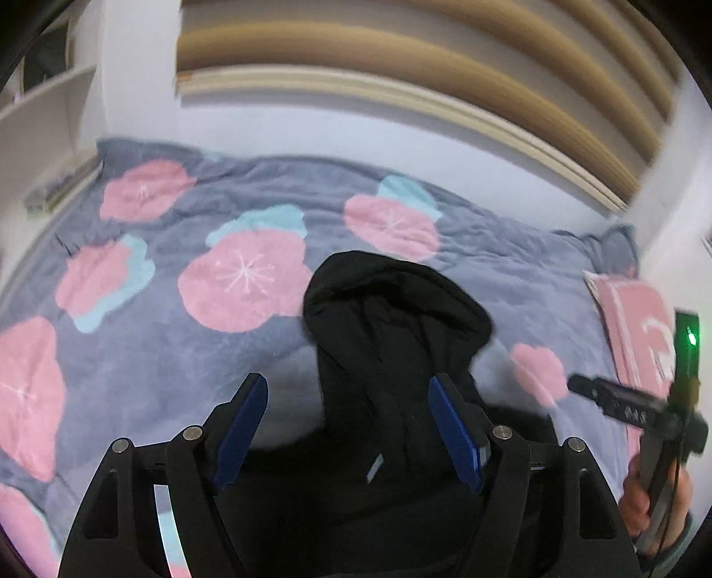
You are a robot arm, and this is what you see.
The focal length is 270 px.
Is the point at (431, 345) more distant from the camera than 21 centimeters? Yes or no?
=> Yes
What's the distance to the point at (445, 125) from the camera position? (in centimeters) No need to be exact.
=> ~54 centimeters
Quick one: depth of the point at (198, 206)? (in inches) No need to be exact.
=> ~21 inches
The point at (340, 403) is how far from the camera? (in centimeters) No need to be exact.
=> ~32 centimeters
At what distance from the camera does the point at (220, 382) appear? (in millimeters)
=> ~329 millimeters
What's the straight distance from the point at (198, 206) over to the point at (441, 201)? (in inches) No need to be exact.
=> ~24 inches
